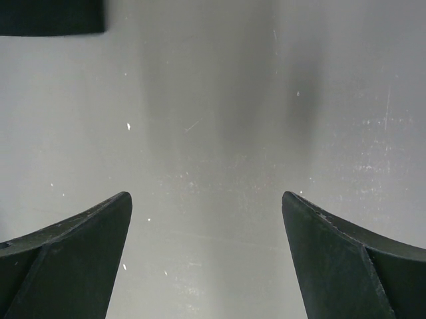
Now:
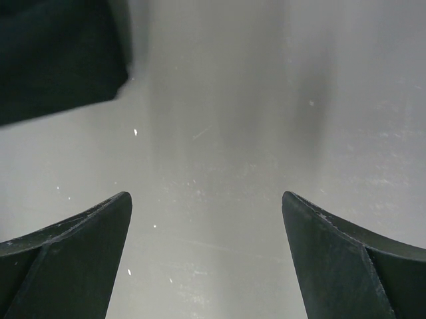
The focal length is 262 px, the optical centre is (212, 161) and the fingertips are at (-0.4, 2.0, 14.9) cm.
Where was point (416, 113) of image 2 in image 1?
[397, 101]
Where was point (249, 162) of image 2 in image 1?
[241, 153]
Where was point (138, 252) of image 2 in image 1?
[133, 246]
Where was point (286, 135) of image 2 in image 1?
[276, 126]
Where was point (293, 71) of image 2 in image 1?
[283, 65]
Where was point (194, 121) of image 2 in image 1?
[186, 114]
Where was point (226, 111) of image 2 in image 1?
[217, 104]
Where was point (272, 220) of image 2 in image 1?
[263, 210]
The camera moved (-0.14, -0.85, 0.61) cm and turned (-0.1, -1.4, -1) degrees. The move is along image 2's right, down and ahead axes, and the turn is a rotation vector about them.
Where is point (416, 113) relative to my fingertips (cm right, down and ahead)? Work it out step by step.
Same point in image 1: (397, 101)
Lens distortion: small, but the point shifts too little to triangulate reliably
Depth by eye ≈ 17.2 cm
Right of the camera ≈ 13.6 cm
Down from the camera ≈ -3.2 cm
Offset = (right, down, depth) − fingertips = (13.6, -3.2, 17.2) − (-0.4, 2.0, 14.9) = (14.0, -5.2, 2.3) cm
Would the fingertips close on that exact spot? no
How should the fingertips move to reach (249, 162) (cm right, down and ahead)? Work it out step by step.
Same point in image 1: (241, 153)
Lens distortion: small
With the camera's turn undone = (241, 153) rotated by (0.1, 1.4, 1) degrees = (248, 153)
Disparity in y = 153 − 162 = -9 px, too small to triangulate
Depth by eye ≈ 22.6 cm
Right of the camera = (x − centre x) × depth / focal length = (249 − 212) × 22.6 / 262 = 3.2 cm
Down from the camera = (y − centre y) × depth / focal length = (162 − 161) × 22.6 / 262 = 0.1 cm
Offset = (right, down, depth) − fingertips = (3.2, 0.1, 22.6) − (-0.4, 2.0, 14.9) = (3.6, -1.9, 7.7) cm
Would the fingertips close on that exact spot? no
